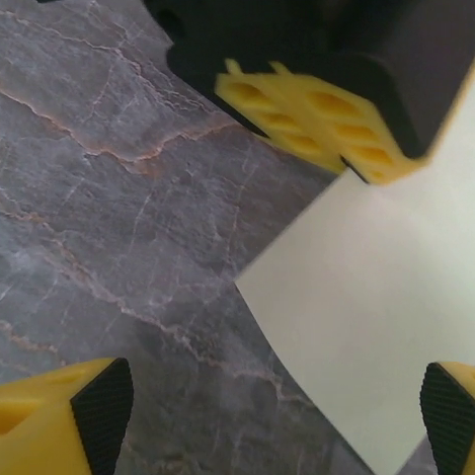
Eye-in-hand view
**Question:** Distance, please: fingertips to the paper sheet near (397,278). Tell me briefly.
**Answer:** Distance is 6.0 cm.

